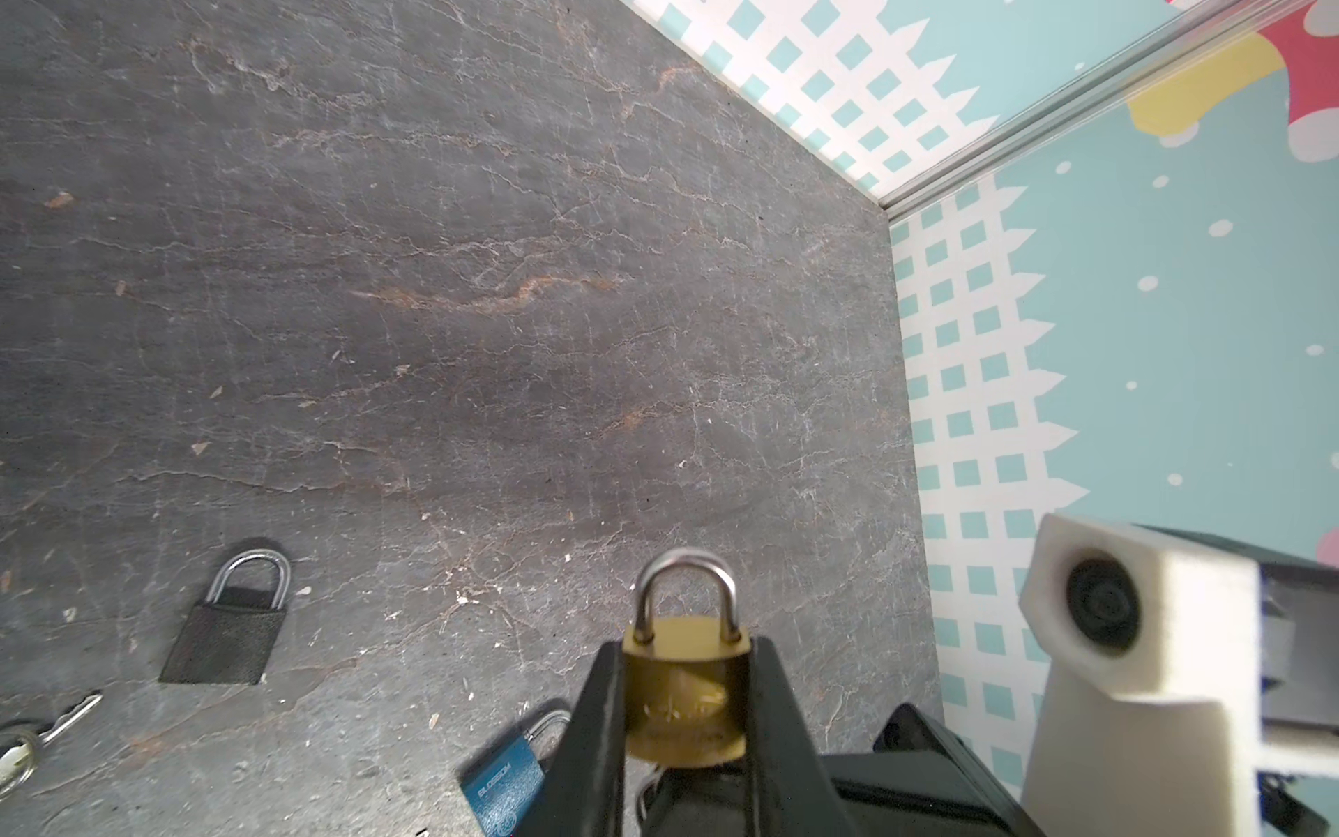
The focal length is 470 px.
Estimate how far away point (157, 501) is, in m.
0.200
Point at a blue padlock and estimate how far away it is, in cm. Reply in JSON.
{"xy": [508, 787], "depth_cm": 24.4}
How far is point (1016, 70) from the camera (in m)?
0.542
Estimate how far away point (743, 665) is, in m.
0.085
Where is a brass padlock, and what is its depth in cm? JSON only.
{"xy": [684, 706], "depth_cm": 7.4}
